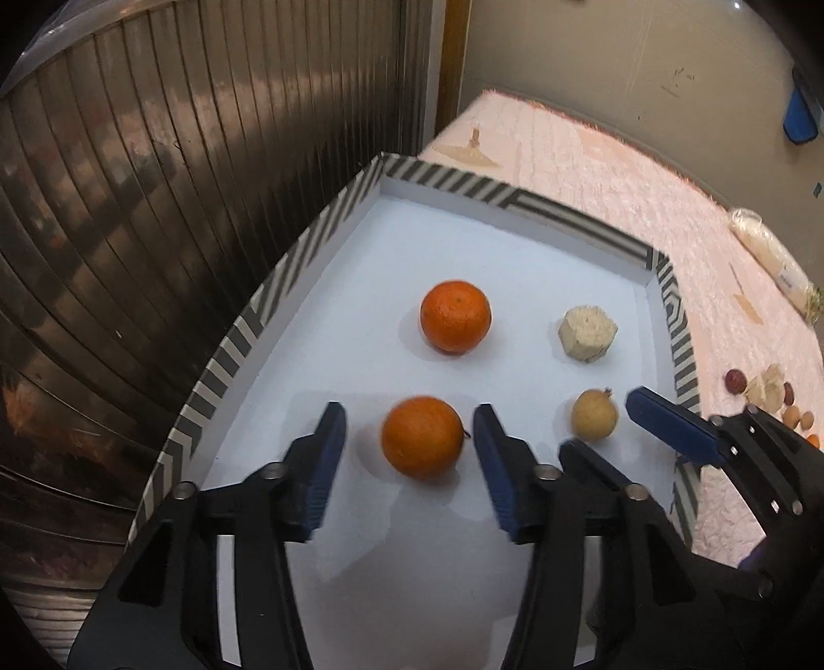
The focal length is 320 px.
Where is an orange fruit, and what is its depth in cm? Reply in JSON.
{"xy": [422, 433], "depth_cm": 10.6}
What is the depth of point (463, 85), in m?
0.552
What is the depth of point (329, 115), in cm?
30.8
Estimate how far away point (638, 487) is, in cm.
6.3
